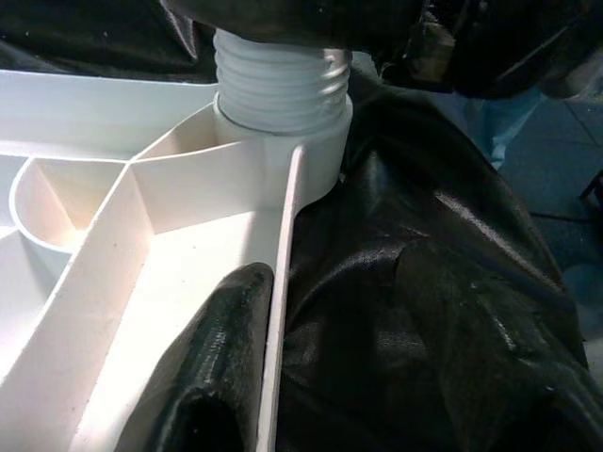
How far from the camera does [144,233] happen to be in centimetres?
14.3

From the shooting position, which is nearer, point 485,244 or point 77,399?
point 77,399

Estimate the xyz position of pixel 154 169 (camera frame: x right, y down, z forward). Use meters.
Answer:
(-0.053, -0.020, 0.133)

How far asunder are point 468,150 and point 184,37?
0.166m

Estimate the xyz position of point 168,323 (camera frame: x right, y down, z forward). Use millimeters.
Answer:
(-45, 32, 124)

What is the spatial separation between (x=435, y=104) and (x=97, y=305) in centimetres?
17.5

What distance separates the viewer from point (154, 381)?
63mm

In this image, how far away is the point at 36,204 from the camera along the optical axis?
0.130 m

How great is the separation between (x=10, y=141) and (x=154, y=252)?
0.107 meters

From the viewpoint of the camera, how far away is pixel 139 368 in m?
0.113

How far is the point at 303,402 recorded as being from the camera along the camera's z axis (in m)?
0.101

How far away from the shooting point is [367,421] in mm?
99

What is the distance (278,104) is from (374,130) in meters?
0.068

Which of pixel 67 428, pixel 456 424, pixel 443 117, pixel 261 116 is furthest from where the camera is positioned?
pixel 443 117

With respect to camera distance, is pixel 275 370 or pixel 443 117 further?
pixel 443 117

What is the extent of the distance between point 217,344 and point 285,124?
3.52 inches

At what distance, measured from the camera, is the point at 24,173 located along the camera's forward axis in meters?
0.128

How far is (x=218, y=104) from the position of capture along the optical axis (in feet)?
0.481

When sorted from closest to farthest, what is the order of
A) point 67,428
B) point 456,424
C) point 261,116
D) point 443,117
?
point 456,424, point 67,428, point 261,116, point 443,117

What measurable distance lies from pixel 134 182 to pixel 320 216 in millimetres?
70

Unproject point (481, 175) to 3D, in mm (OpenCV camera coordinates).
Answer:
(77, -22, 168)

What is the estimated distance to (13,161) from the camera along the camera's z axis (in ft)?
0.438
